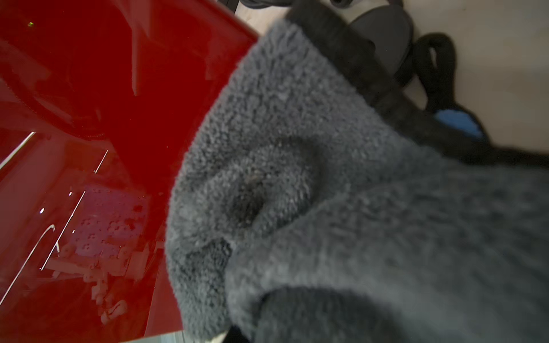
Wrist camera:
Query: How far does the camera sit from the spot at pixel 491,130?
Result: 89mm
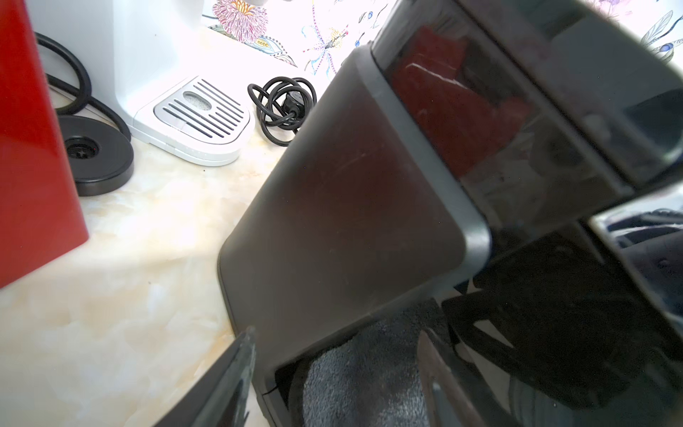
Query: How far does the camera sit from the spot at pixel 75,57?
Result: 179mm
